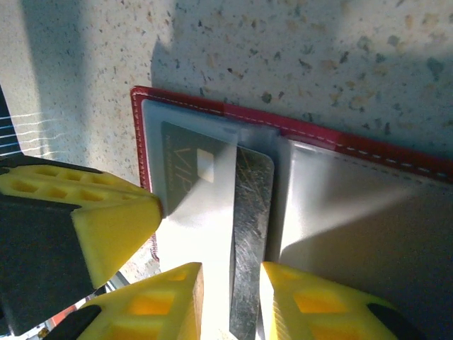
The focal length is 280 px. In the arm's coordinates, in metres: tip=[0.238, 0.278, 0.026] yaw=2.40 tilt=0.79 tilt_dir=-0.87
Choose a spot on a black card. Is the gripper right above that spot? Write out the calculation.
Black card: at (252, 212)
Spot straight below the gripper: (248, 264)
Offset right in the image ≈ 0.001 m
Offset up in the image ≈ 0.021 m
Image right, in the arm's axes = (cos(yaw), sin(yaw)) = (cos(2.40), sin(2.40)) = (-0.737, 0.675)
Image up, in the arm's axes = (-sin(yaw), cos(yaw)) = (-0.675, -0.737)
Move = offset right × image right + offset up × image up = 0.001 × (-0.737, 0.675) + 0.021 × (-0.675, -0.737) = (-0.015, -0.015) m
Goal = tip + move = (0.238, 0.278) + (-0.015, -0.015) = (0.223, 0.263) m
Length of the move = √((-0.015)² + (-0.015)²) = 0.021 m
Lined up (within 0.02 m)? 0.021 ≥ 0.02, so no
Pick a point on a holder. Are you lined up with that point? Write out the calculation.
Holder: at (180, 100)
Spot straight below the gripper: (248, 264)
Offset right in the image ≈ -0.043 m
Offset up in the image ≈ 0.053 m
Image right, in the arm's axes = (cos(yaw), sin(yaw)) = (cos(2.40), sin(2.40)) = (-0.737, 0.675)
Image up, in the arm's axes = (-sin(yaw), cos(yaw)) = (-0.675, -0.737)
Move = offset right × image right + offset up × image up = -0.043 × (-0.737, 0.675) + 0.053 × (-0.675, -0.737) = (-0.004, -0.068) m
Goal = tip + move = (0.238, 0.278) + (-0.004, -0.068) = (0.234, 0.210) m
Length of the move = √((-0.004)² + (-0.068)²) = 0.068 m
Lined up (within 0.02 m)? 0.068 ≥ 0.02, so no
